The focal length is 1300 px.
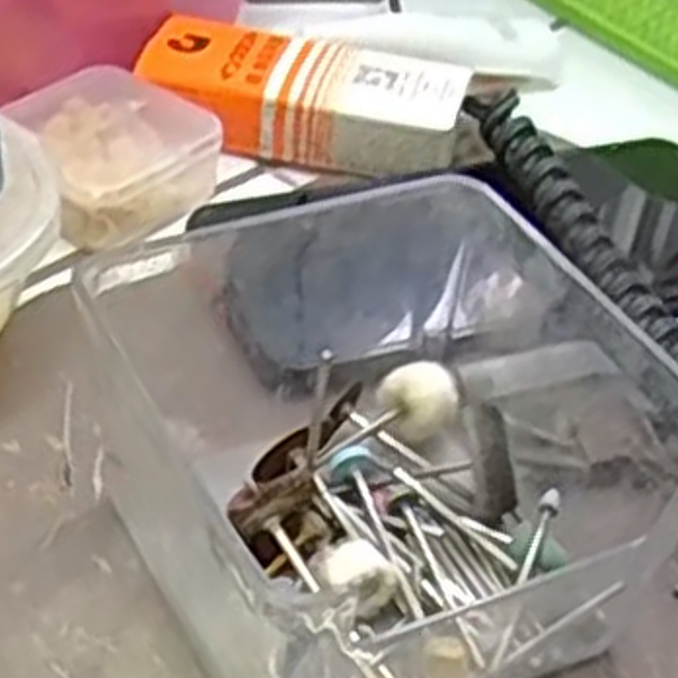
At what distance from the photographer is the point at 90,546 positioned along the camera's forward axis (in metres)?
0.277

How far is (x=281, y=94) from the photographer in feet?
1.293

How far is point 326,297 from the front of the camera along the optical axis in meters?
0.290

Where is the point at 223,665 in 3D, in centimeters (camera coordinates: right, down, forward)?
(-2.3, 6.4, 25.2)

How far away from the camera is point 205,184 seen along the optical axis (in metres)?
0.387

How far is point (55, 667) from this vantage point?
25.3 centimetres

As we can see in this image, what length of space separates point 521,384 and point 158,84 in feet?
0.496

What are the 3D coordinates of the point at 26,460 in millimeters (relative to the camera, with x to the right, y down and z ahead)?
(-72, 28, 295)

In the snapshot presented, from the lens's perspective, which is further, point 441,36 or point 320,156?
point 441,36

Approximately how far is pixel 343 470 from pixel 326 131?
14.4 centimetres

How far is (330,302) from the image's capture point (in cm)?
29.1

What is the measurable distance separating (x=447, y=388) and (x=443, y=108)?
0.123 metres

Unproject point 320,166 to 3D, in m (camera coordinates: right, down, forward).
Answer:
(-0.006, -0.053, 0.404)

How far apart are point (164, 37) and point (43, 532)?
0.189 m

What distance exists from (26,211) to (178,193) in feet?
0.273

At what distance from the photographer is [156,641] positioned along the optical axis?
25.9cm

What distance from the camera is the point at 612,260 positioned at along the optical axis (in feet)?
1.121

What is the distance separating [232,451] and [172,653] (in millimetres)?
59

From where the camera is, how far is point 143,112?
390 mm
